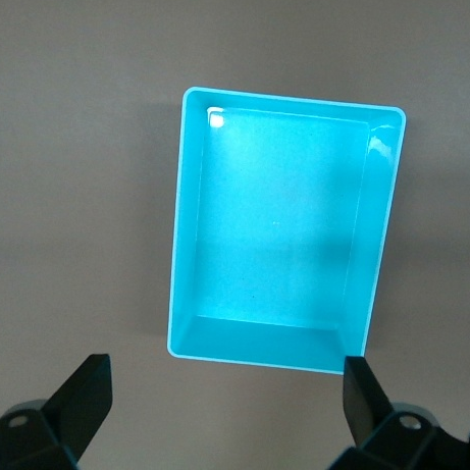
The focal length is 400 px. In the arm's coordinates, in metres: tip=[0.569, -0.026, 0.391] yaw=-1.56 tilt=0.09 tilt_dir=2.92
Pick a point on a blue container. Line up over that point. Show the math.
Blue container: at (285, 185)
Spot straight below the gripper: (250, 224)
Gap right in the picture ~ 0.049 m
Gap up in the picture ~ 0.054 m
Picture right, in the arm's axes = (cos(yaw), sin(yaw)) = (cos(-1.56), sin(-1.56)) = (0.011, -1.000)
Picture up, in the arm's axes = (-sin(yaw), cos(yaw)) = (1.000, 0.011)
Move = gap right * picture right + gap up * picture up = 0.049 * (0.011, -1.000) + 0.054 * (1.000, 0.011) = (0.055, -0.048) m
New position = tip + move = (0.569, -0.026) + (0.055, -0.048) = (0.624, -0.074) m
Distance to move = sqrt(0.055**2 + (-0.048)**2) = 0.073 m
Lined up before moving (within 0.02 m)? 0.073 >= 0.02, so no
